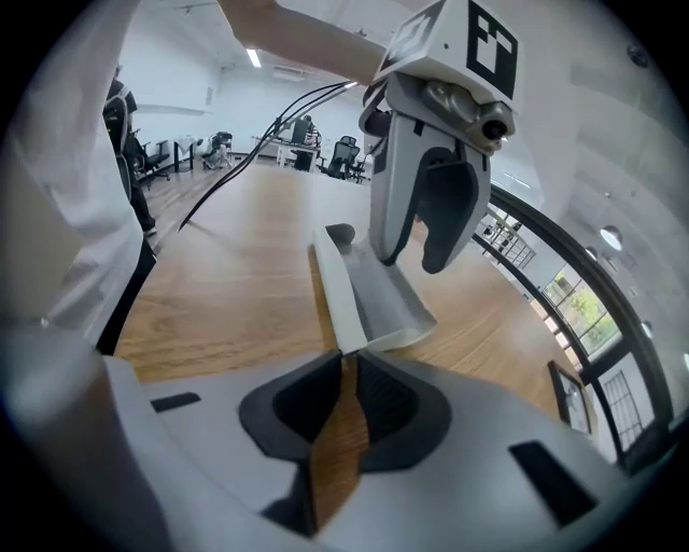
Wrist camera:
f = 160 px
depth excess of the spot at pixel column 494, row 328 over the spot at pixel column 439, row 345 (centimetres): 4.9
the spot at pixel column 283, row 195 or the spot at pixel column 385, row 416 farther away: spot at pixel column 283, row 195
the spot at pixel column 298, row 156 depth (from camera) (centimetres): 305.2
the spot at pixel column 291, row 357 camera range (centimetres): 10.0
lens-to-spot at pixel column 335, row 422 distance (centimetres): 7.7
